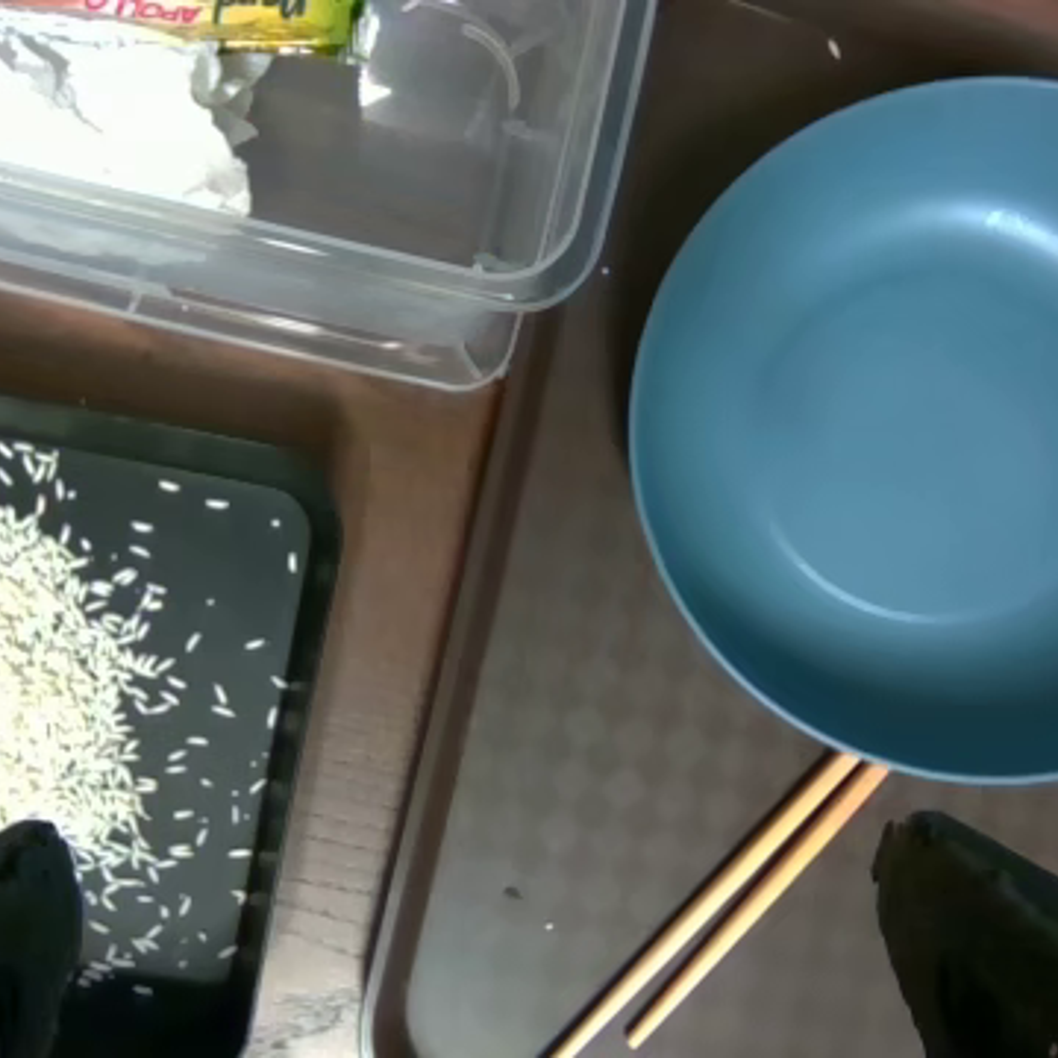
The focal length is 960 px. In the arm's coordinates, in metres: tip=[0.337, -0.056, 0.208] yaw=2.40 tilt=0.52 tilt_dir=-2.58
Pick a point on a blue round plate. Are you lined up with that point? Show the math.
Blue round plate: at (994, 415)
Spot straight below the gripper: (365, 664)
Gap right in the picture ≈ 0.210 m
Gap up in the picture ≈ 0.086 m
Picture right, in the arm's axes = (cos(yaw), sin(yaw)) = (cos(2.40), sin(2.40)) = (-0.737, 0.675)
Picture up, in the arm's axes = (-sin(yaw), cos(yaw)) = (-0.675, -0.737)
Move = gap right × picture right + gap up × picture up = 0.210 × (-0.737, 0.675) + 0.086 × (-0.675, -0.737) = (-0.213, 0.078) m
Target = tip + move = (0.337, -0.056) + (-0.213, 0.078) = (0.124, 0.022) m
Length of the move = √((-0.213)² + 0.078²) = 0.227 m
Lined up (within 0.02 m)? 0.227 ≥ 0.02, so no
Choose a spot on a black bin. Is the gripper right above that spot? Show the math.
Black bin: at (263, 501)
Spot straight below the gripper: (365, 664)
Gap right in the picture ≈ -0.034 m
Gap up in the picture ≈ 0.052 m
Picture right, in the arm's axes = (cos(yaw), sin(yaw)) = (cos(2.40), sin(2.40)) = (-0.737, 0.675)
Picture up, in the arm's axes = (-sin(yaw), cos(yaw)) = (-0.675, -0.737)
Move = gap right × picture right + gap up × picture up = -0.034 × (-0.737, 0.675) + 0.052 × (-0.675, -0.737) = (-0.010, -0.061) m
Target = tip + move = (0.337, -0.056) + (-0.010, -0.061) = (0.327, -0.117) m
Length of the move = √((-0.010)² + (-0.061)²) = 0.062 m
Lined up (within 0.02 m)? 0.062 ≥ 0.02, so no
